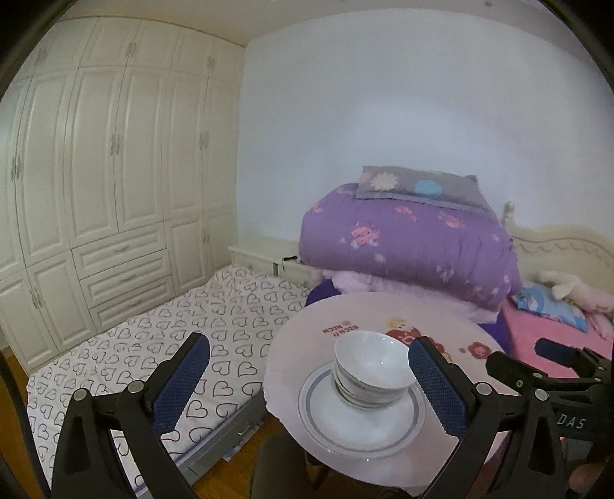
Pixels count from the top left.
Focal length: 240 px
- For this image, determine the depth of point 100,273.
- roughly 42.7 in
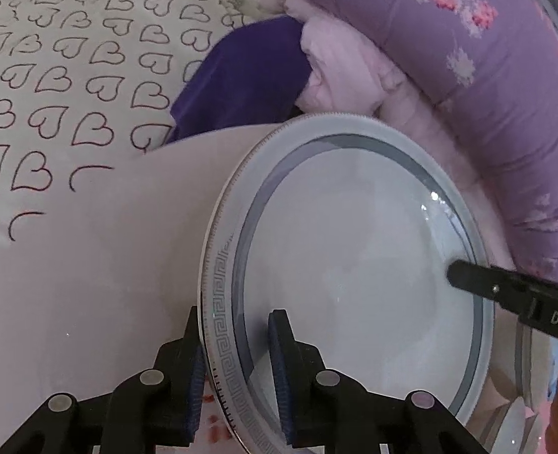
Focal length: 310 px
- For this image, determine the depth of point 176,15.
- roughly 26.5 in
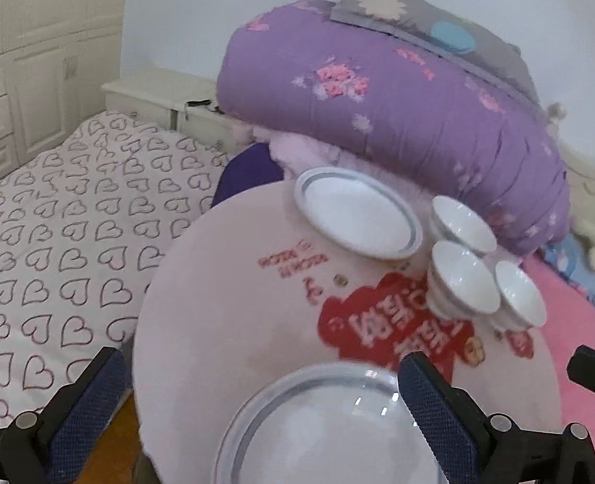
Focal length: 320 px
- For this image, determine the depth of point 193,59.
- roughly 56.1 in
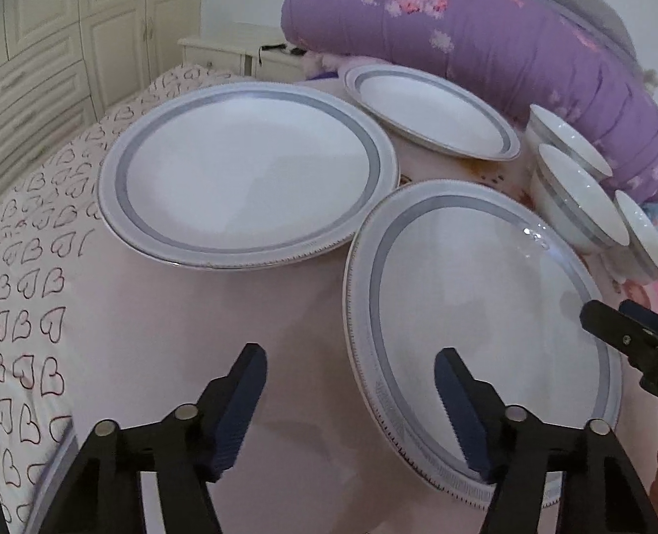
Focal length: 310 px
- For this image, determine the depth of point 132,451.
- roughly 2.2 in
